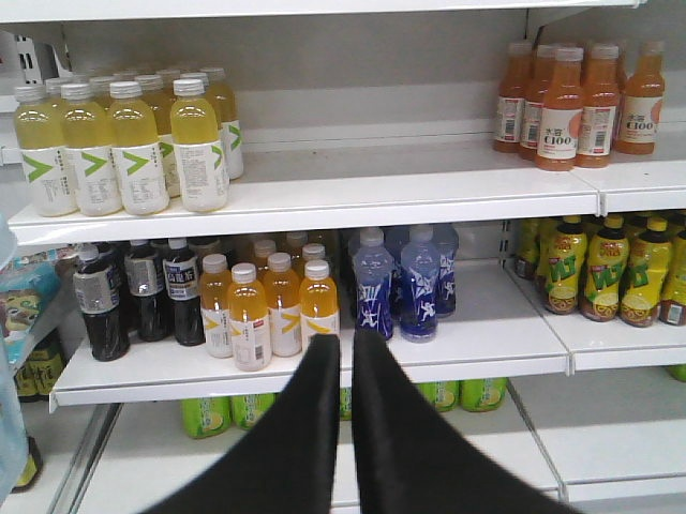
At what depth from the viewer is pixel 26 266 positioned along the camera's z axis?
1.10m

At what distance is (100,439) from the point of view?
1127 millimetres

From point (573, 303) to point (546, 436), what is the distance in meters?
0.29

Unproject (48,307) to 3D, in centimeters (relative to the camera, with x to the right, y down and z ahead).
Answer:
(-54.4, 12.7, 100.0)

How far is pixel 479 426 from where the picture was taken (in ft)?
3.69

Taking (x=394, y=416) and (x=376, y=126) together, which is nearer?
(x=394, y=416)

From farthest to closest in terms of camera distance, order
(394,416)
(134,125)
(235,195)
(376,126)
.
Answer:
(376,126), (235,195), (134,125), (394,416)

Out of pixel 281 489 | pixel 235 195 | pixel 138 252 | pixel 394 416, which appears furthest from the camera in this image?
pixel 138 252

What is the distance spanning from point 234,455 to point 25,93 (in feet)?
2.62

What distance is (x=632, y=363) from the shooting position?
0.94 meters

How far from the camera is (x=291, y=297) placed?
89.0cm

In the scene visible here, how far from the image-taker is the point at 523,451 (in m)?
1.07

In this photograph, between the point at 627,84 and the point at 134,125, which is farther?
the point at 627,84

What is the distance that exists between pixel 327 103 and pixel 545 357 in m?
0.62

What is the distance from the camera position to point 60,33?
0.96 metres

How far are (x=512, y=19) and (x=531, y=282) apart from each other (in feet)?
1.74

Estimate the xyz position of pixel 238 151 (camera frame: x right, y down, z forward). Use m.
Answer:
(-0.173, -0.151, 0.904)

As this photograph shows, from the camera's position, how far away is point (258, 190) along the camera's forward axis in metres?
0.88

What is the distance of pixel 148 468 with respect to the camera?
1061 millimetres

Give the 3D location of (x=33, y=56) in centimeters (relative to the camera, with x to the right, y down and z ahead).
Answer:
(-55.6, -33.5, 97.2)

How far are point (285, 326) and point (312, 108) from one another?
43.9 cm

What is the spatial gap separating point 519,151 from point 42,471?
1.11 m

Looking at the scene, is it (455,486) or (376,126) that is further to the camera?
(376,126)
